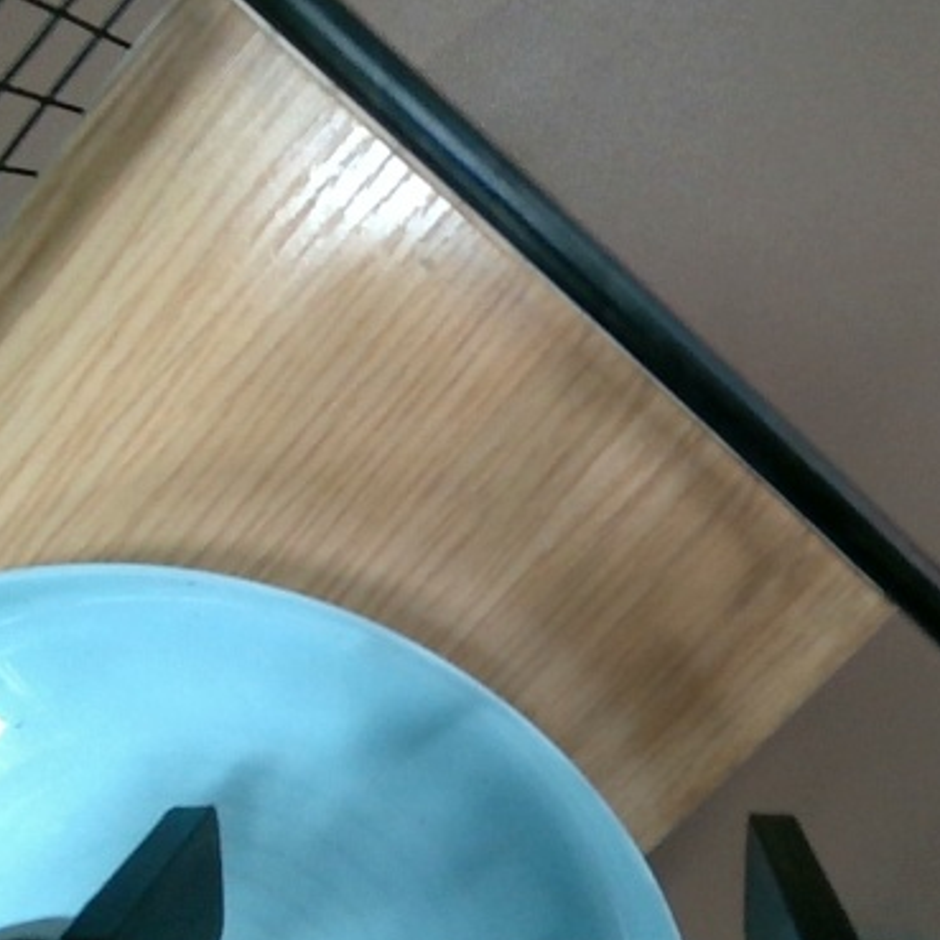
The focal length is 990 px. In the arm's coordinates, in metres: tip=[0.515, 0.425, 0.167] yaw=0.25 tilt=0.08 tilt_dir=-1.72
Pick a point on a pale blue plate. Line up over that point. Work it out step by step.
Pale blue plate: pixel (452, 928)
Where the gripper would land: (496, 817)
Gap right in the picture ≈ -0.009 m
Gap up in the picture ≈ -0.024 m
Picture right, in the arm's axes = (cos(yaw), sin(yaw)) = (cos(0.25), sin(0.25)) = (0.969, 0.247)
Picture up, in the arm's axes = (-sin(yaw), cos(yaw)) = (-0.247, 0.969)
Move = gap right × picture right + gap up × picture up = -0.009 × (0.969, 0.247) + (-0.024) × (-0.247, 0.969) = (-0.003, -0.025) m
New position = tip + move = (0.515, 0.425) + (-0.003, -0.025) = (0.512, 0.400) m
Distance to move = √((-0.003)² + (-0.025)²) = 0.025 m
Lined up before the move (within 0.02 m)? 0.025 ≥ 0.02, so no
